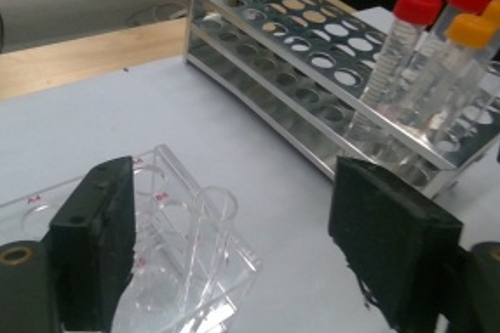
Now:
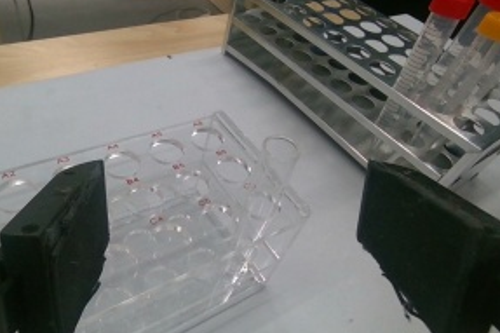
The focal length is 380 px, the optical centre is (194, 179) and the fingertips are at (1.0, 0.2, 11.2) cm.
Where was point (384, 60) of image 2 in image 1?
[350, 67]
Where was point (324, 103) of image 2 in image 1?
[292, 114]
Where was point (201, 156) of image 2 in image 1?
[140, 200]
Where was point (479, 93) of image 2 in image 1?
[453, 100]
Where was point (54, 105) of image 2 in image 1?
out of view
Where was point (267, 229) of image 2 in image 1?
[212, 289]
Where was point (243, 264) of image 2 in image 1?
[196, 318]
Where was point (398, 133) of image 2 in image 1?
[368, 146]
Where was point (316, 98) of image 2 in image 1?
[282, 109]
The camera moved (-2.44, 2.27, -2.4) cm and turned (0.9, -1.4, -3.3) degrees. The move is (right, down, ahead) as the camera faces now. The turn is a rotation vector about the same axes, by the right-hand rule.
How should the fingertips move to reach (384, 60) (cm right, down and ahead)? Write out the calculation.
In image 1: (350, 67)
Lens distortion: small
Corrected for the turn = (350, 67) rotated by (-0.9, 1.4, 3.3) degrees = (366, 82)
Disparity in y = 82 - 60 = 22 px
Pixels from centre = 82 - 179 = -97 px
Depth = (focal length * move down - pixels from centre * move ahead) / disparity = (380 * 2.27 - (-97) * (-2.4)) / 22 = (862.6 - 232.8) / 22 = 629.8 / 22 = 28.6 cm
Right of the camera: about 14.4 cm
Down from the camera: about -9.1 cm
Offset = (right, down, depth) - fingertips = (14.4, -9.1, 28.6) - (1.0, 0.2, 11.2) = (13.4, -9.3, 17.4) cm
Would the fingertips close on that exact spot? no
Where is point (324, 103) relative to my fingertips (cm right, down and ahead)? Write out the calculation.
In image 1: (292, 114)
Lens distortion: small
Corrected for the turn = (292, 114) rotated by (-0.9, 1.4, 3.3) degrees = (305, 126)
Disparity in y = 126 - 103 = 23 px
Pixels from centre = 126 - 179 = -53 px
Depth = (focal length * move down - pixels from centre * move ahead) / disparity = (380 * 2.27 - (-53) * (-2.4)) / 23 = (862.6 - 127.2) / 23 = 735.4 / 23 = 32.0 cm
Right of the camera = (x - centre x) * depth / focal length = (324 - 194) * 32.0 / 380 = 10.9 cm
Down from the camera = (y - centre y) * depth / focal length = (103 - 179) * 32.0 / 380 = -6.4 cm
Offset = (right, down, depth) - fingertips = (10.9, -6.4, 32.0) - (1.0, 0.2, 11.2) = (9.9, -6.6, 20.8) cm
Would the fingertips close on that exact spot? no
